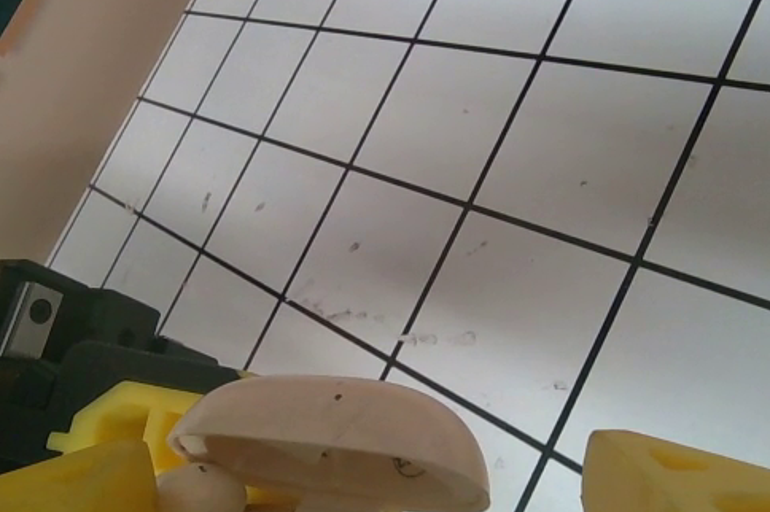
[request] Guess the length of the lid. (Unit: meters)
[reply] About 0.044 m.
